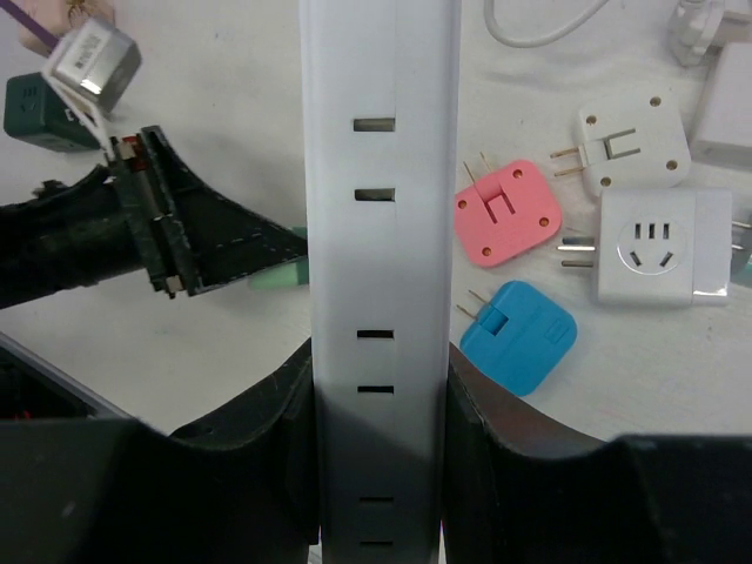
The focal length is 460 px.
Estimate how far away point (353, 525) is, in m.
0.108
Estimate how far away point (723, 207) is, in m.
0.218
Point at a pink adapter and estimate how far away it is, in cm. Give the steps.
Pixel: (508, 214)
Edge pixels: (485, 175), (524, 251)
Span in the image = sqrt((524 - 485)^2 + (251 - 175)^2) = 85 px
True span ≈ 5.6 cm
Depth = focal length * true span / span in the image = 460 * 5.6 / 85 = 30.3 cm
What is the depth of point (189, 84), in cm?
41.3
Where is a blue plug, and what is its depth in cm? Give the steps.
Pixel: (521, 335)
Edge pixels: (481, 310), (555, 364)
Span in the image = sqrt((555 - 481)^2 + (364 - 310)^2) = 92 px
True span ≈ 5.6 cm
Depth = focal length * true span / span in the image = 460 * 5.6 / 92 = 28.0 cm
